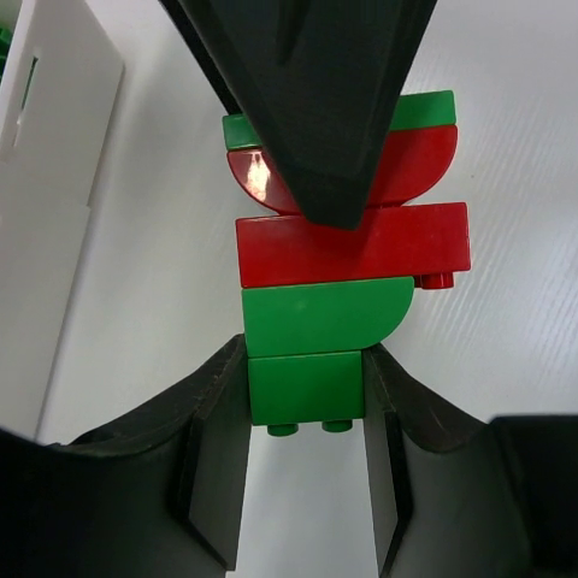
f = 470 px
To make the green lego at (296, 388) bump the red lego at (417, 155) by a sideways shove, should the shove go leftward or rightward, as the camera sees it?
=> rightward
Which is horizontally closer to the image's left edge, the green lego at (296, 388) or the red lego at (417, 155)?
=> the green lego
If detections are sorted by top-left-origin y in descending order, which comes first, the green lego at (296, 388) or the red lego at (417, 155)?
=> the green lego
